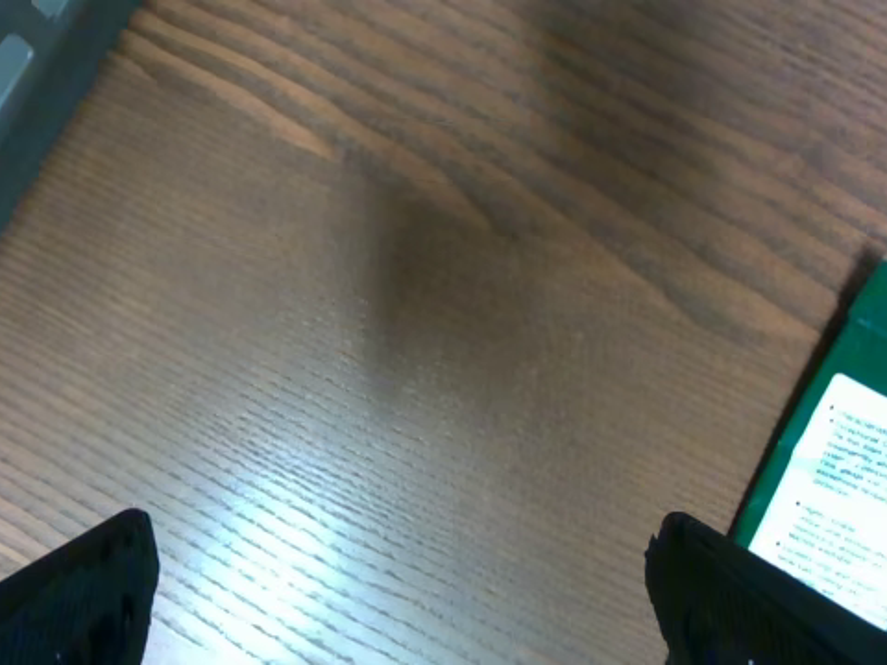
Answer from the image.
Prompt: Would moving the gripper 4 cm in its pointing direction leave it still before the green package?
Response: Yes

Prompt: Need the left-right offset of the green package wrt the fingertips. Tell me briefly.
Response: Should be 15.9 cm right.

